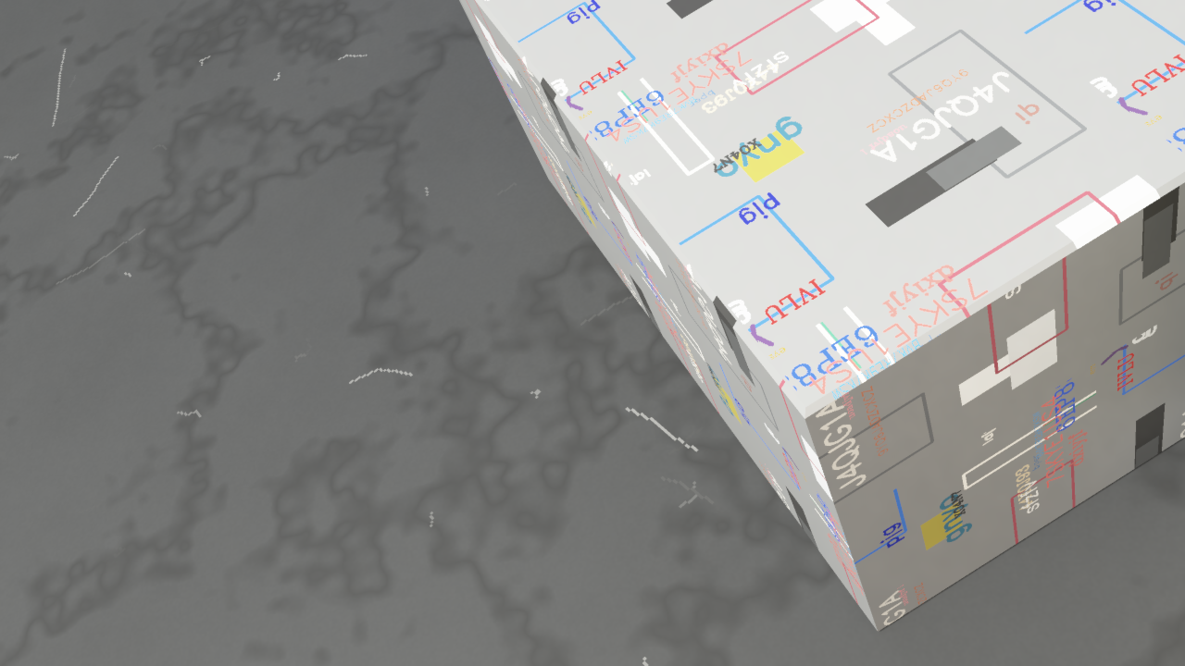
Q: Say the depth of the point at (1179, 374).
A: About 191 mm
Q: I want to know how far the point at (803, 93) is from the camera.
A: About 184 mm
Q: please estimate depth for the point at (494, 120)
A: About 304 mm
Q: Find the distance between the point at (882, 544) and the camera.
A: About 185 mm
